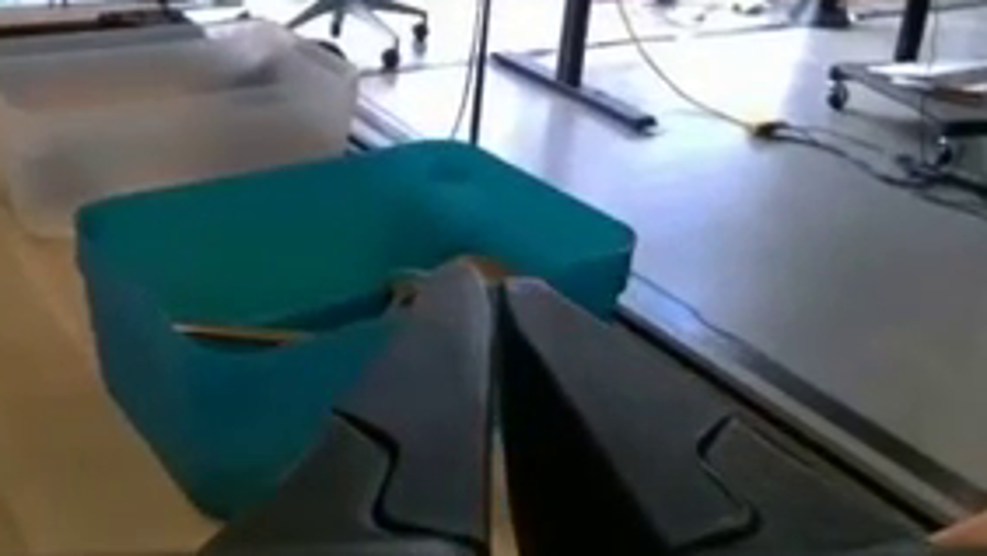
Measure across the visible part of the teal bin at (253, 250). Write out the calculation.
True span ~ 19.3 cm
Opposite edges: (109, 387), (521, 171)
Span in pixels = sqrt((521 - 109)**2 + (387 - 171)**2) = 465 px
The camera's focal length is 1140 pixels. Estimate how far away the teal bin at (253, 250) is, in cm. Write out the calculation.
Distance from the camera = focal length * true span / span in pixels = 1140 * 19.3 / 465 = 47.3 cm
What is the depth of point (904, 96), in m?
3.555
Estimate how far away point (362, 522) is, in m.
0.060
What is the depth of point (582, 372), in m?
0.081
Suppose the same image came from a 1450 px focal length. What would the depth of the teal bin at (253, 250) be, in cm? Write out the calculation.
Distance from the camera = focal length * true span / span in pixels = 1450 * 19.3 / 465 = 60.2 cm
